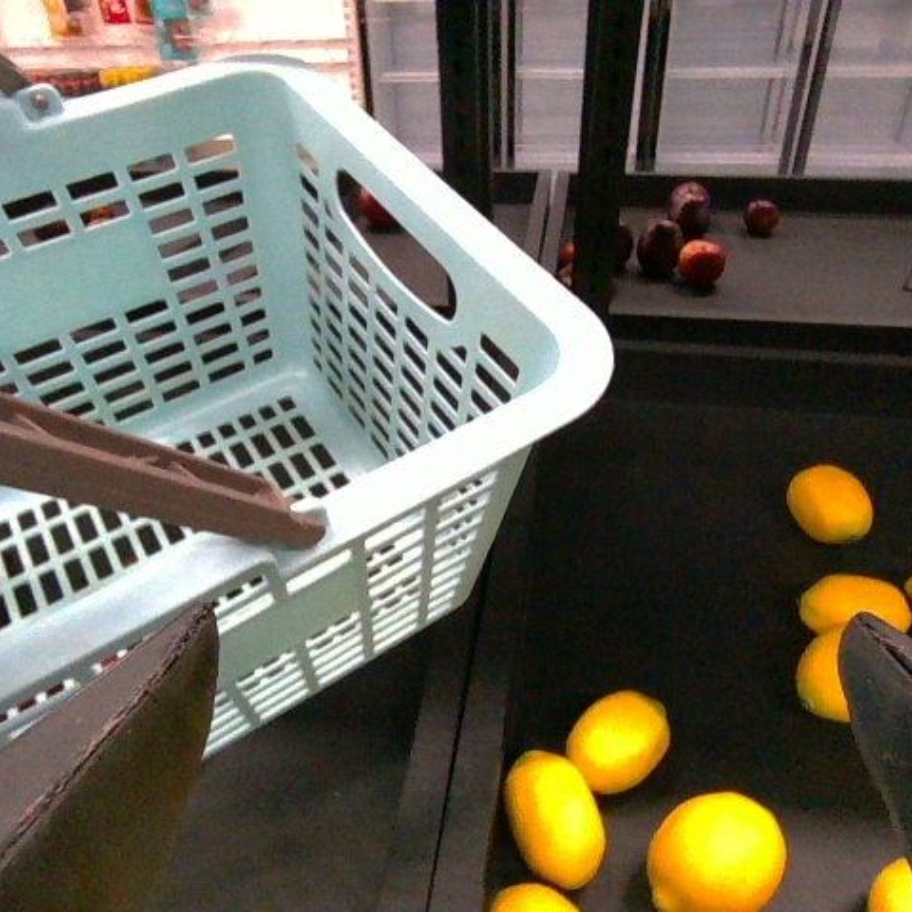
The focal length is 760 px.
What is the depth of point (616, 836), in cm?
48.2
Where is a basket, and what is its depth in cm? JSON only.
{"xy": [223, 322], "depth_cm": 44.4}
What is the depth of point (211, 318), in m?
0.435
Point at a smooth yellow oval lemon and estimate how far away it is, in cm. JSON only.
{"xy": [620, 736], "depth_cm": 49.8}
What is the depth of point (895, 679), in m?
0.088
